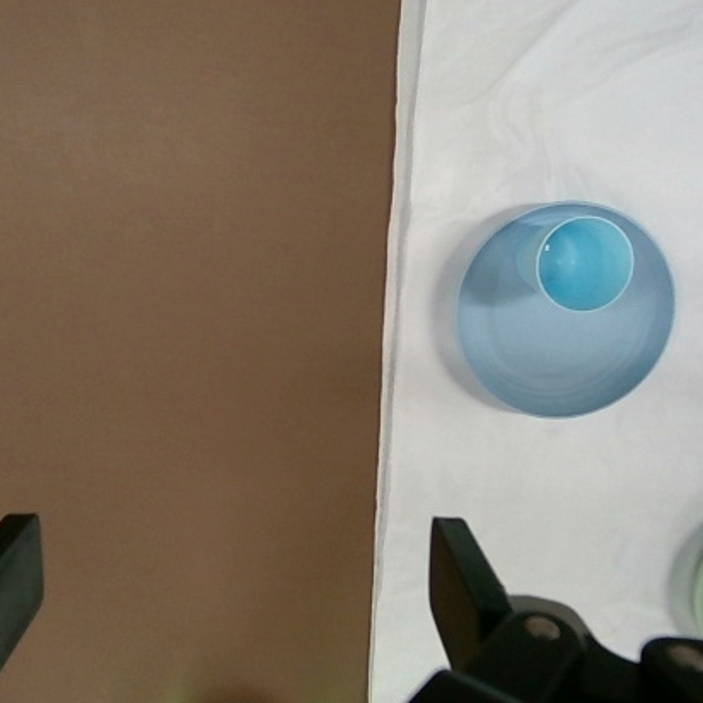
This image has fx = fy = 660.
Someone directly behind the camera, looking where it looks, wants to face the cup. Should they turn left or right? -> Right.
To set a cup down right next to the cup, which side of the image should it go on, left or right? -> Right.
